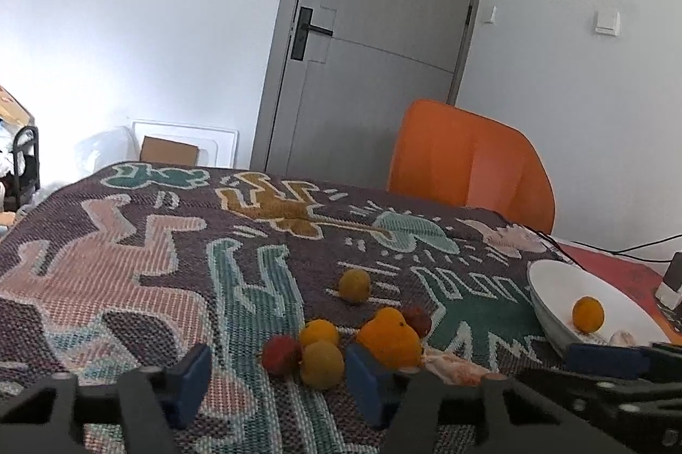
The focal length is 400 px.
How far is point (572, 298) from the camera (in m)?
0.360
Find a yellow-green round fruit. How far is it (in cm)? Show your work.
Position in the image: (323, 367)
Endpoints: (318, 389), (326, 341)
Size in pixels = √((326 - 318)² + (389 - 341)²) = 49 px
True size ≈ 2.8 cm
Depth = focal length × true size / size in pixels = 400 × 2.8 / 49 = 22.9 cm
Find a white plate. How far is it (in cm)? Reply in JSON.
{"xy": [557, 284], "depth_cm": 36.4}
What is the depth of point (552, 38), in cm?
102.0
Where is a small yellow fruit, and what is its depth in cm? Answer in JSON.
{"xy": [587, 314], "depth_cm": 31.3}
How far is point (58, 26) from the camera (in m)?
1.325
